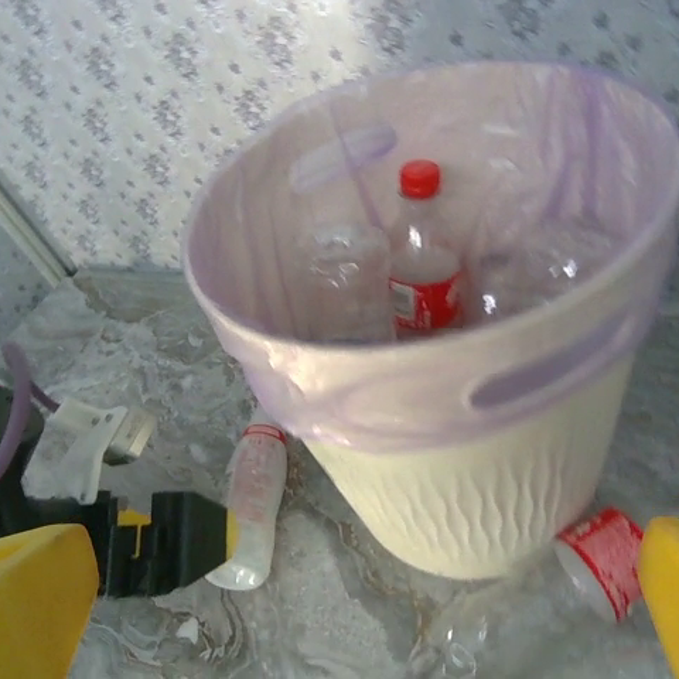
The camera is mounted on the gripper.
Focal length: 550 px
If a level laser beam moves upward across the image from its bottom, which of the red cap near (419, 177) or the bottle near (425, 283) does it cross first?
the bottle

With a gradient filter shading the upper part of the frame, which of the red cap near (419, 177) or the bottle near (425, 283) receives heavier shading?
the red cap

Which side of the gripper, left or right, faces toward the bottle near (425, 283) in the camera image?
right

